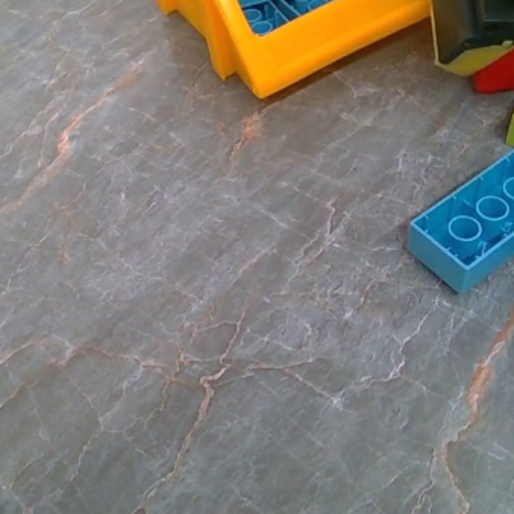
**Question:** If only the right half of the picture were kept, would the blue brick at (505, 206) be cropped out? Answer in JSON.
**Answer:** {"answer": "no"}

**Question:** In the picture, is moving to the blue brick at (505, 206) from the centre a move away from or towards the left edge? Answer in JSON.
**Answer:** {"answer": "away from"}

